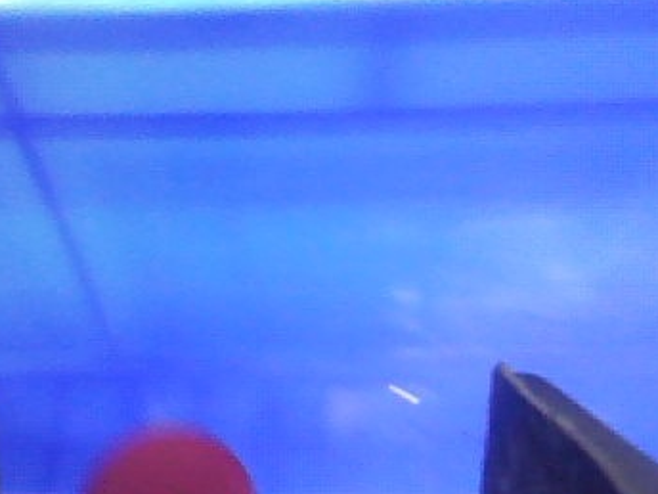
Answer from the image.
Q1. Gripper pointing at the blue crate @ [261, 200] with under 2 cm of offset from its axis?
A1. yes

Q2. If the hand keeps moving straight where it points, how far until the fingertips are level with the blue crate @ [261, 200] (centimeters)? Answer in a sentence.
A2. The approach depth from the fingertips to the blue crate @ [261, 200] is about 10.9 cm.

